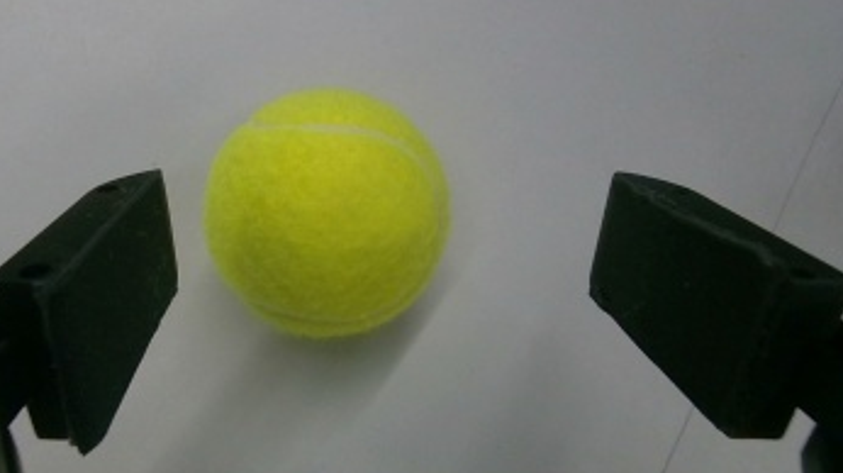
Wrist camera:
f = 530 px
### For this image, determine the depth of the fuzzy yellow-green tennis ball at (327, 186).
11.6cm

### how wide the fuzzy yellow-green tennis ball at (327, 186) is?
6.0cm

